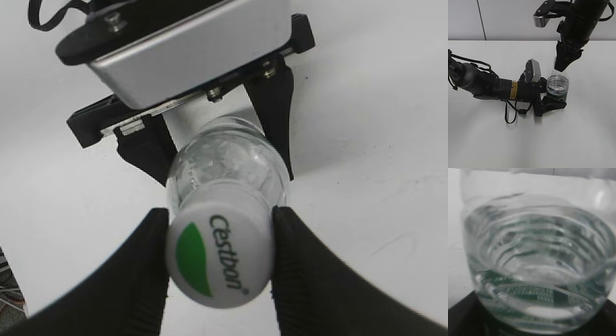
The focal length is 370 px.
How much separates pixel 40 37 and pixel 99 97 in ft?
0.19

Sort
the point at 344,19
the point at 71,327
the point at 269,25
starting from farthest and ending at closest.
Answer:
the point at 344,19, the point at 269,25, the point at 71,327

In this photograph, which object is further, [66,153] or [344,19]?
[66,153]

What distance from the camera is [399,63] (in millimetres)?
253

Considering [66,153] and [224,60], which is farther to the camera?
[66,153]

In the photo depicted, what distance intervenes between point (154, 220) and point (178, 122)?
172 mm

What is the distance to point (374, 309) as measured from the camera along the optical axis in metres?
0.07

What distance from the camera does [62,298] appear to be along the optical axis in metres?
0.07

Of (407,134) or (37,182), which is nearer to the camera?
(407,134)

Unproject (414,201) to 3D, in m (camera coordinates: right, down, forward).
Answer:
(0.136, 0.024, 0.269)

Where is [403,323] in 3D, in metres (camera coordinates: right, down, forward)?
(0.030, 0.026, 0.063)

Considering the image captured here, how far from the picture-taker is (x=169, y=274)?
4.14 inches

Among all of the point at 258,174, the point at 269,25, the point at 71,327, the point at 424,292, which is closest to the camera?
the point at 71,327

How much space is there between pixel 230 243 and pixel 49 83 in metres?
0.23

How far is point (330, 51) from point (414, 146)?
0.09m

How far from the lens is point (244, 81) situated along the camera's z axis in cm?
20.0

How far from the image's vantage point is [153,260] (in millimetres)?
95

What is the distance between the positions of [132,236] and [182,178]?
63 millimetres

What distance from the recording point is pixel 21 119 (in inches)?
11.08

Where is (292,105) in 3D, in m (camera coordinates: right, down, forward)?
(0.048, -0.044, 0.266)

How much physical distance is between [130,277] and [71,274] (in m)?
0.25

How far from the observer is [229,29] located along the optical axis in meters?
0.12

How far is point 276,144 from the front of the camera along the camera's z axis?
21.9 cm
